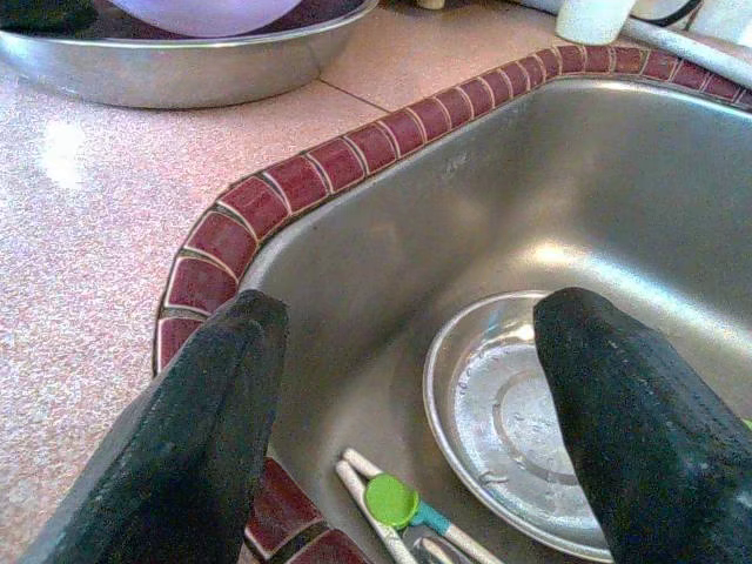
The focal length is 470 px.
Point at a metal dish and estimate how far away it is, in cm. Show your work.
Pixel: (489, 402)
Opposite edges: (474, 305), (531, 536)
Apparent size = sqrt((531 - 474)**2 + (536 - 305)**2) = 238 px
Real size ~ 12.9 cm
Distance = focal length * real size / apparent size = 470 * 12.9 / 238 = 25.5 cm
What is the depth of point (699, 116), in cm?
26.5
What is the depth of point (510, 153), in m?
0.268
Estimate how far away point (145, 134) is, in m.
0.177
